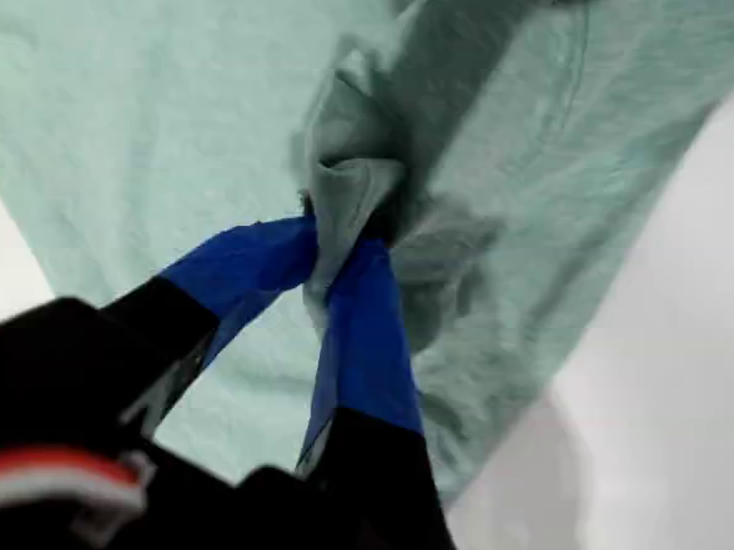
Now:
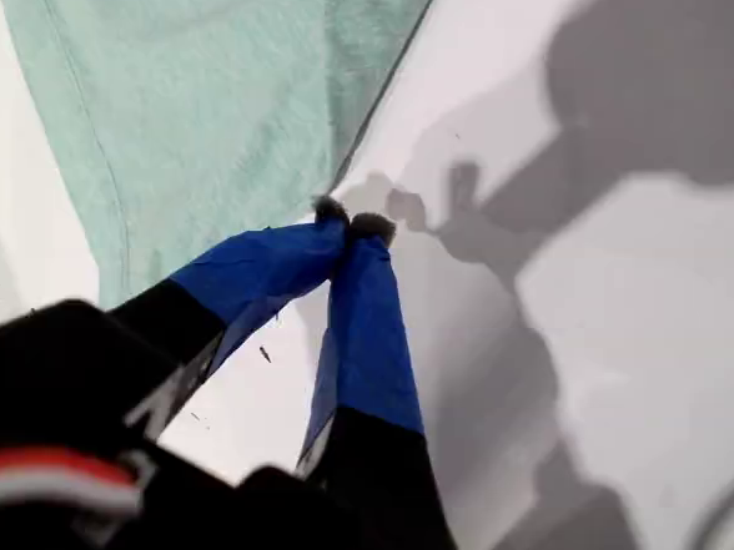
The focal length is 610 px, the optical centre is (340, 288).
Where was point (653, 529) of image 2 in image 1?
out of view
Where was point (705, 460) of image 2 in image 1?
out of view
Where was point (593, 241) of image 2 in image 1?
[601, 527]
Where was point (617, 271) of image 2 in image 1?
[615, 545]
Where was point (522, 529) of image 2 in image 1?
out of view
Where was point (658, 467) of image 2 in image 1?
out of view
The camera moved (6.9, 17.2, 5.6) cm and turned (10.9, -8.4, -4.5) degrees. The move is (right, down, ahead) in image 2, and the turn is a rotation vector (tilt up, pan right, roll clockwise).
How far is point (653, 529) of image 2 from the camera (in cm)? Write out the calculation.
In image 1: out of view, so can't triangulate
Depth: about 16.9 cm
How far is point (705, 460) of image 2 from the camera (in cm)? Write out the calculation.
In image 1: out of view, so can't triangulate
Depth: about 16.0 cm
